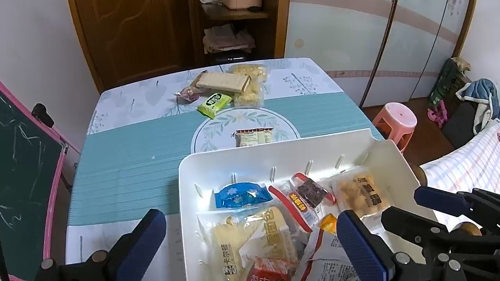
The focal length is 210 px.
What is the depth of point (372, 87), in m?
1.369
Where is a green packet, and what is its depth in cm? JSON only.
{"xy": [216, 101], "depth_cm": 44.1}
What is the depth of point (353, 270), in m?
0.185
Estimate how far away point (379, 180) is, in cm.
30.3
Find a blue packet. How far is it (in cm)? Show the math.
Position in the image: (243, 193)
Opposite edges: (214, 199), (267, 189)
Size in the image = √((267 - 214)² + (199 - 189)²) = 54 px
Real size ≈ 7.4 cm
Distance = focal length · real size / size in the image = 210 · 7.4 / 54 = 28.8 cm
